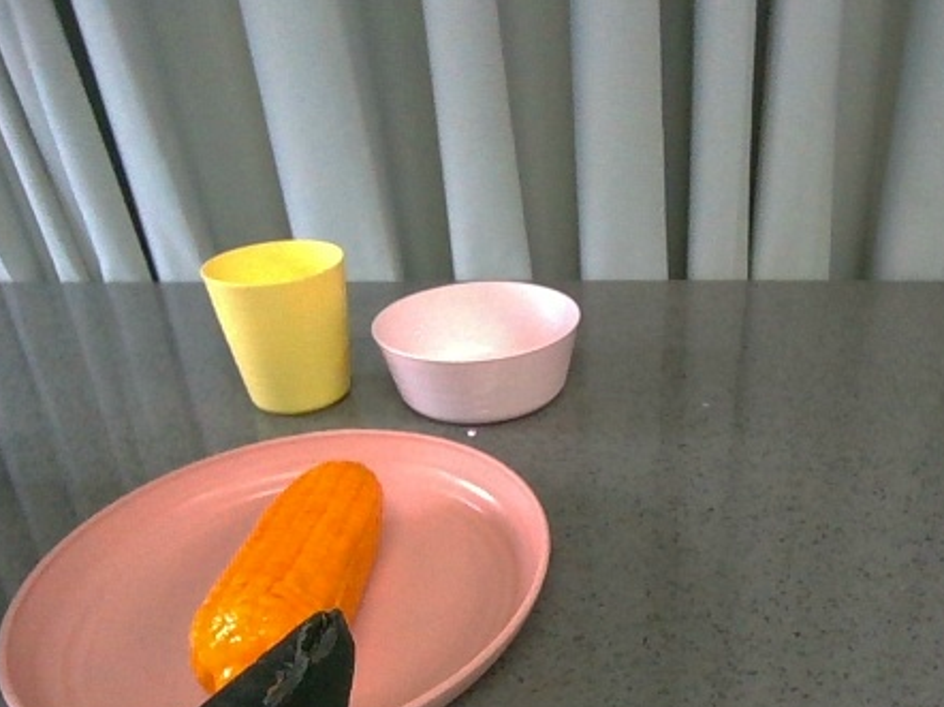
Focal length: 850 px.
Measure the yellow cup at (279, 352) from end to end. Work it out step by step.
True span ≈ 10.3 cm
Endpoints: (270, 242), (284, 412)
Apparent span = √((284 - 270)² + (412 - 242)²) = 171 px
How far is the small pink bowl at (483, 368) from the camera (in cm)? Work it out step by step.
True span ≈ 10.4 cm
Endpoints: (383, 352), (571, 352)
Apparent span = 571 - 383 = 188 px
Depth = focal length · true span / apparent span = 850 · 10.4 / 188 = 47.0 cm
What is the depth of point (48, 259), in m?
0.722
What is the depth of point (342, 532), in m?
0.325
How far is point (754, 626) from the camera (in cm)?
33.9
